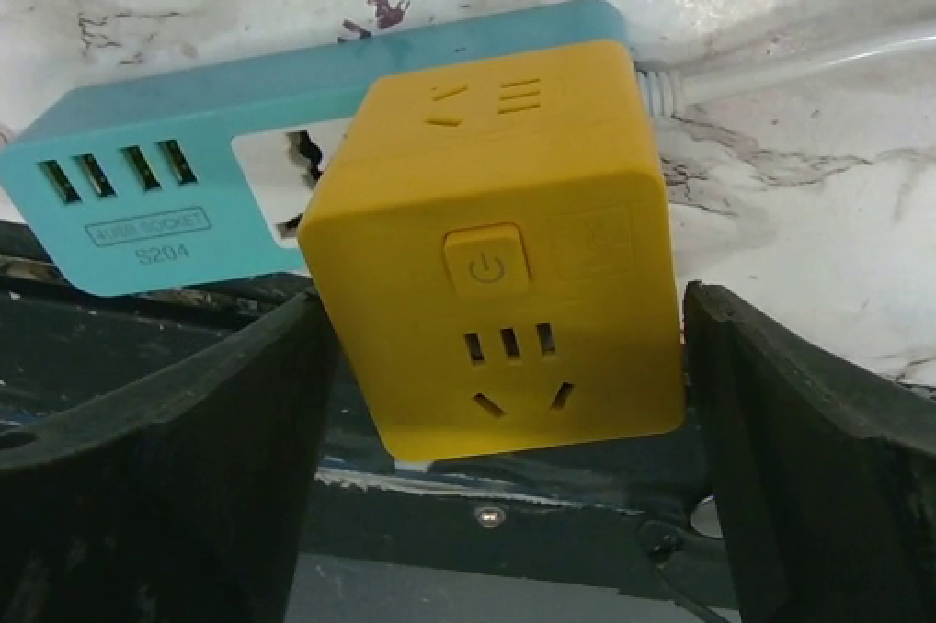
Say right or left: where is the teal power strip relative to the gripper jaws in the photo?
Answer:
Left
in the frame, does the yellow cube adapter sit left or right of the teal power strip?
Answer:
Right
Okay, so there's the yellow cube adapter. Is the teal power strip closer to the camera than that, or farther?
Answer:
Farther
